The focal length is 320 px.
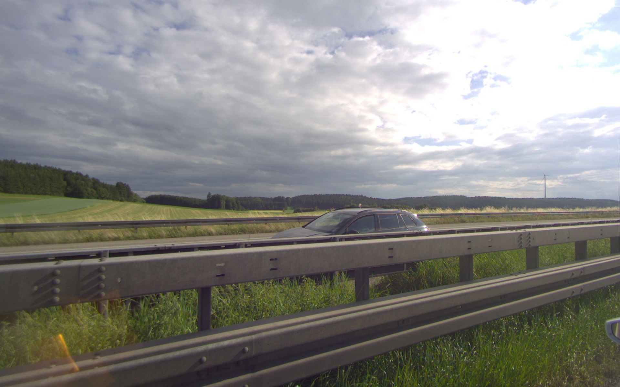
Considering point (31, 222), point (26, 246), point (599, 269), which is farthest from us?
point (31, 222)

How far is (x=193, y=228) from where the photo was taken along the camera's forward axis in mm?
14824

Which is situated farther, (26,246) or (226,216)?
(226,216)

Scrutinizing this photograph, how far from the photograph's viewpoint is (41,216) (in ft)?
42.1

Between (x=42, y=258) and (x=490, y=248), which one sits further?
(x=42, y=258)

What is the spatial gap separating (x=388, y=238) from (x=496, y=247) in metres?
2.20

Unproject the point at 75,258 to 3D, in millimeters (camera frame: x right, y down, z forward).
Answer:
(-6232, 1582, 8354)

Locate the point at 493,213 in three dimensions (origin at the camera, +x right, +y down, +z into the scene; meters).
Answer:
(15.82, 1.48, 27.73)

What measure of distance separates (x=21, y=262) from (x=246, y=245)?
18.9 ft

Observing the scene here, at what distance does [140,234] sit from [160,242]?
3.09 meters

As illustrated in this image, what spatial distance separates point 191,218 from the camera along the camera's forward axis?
48.6 ft

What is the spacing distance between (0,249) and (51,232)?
2797mm

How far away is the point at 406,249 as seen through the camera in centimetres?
808

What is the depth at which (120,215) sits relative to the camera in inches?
542

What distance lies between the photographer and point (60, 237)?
478 inches

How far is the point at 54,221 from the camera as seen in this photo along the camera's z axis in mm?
12285

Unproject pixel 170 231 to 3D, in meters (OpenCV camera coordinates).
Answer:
(-6.36, 1.52, 14.19)

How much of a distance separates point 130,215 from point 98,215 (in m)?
1.22

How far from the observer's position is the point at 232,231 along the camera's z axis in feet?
50.8

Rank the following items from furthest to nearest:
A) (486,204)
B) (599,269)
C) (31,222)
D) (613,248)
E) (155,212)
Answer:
(486,204) → (155,212) → (31,222) → (613,248) → (599,269)

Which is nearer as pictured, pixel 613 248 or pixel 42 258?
pixel 613 248

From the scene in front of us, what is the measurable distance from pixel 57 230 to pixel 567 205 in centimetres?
4328

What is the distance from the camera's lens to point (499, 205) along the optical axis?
96.1 ft
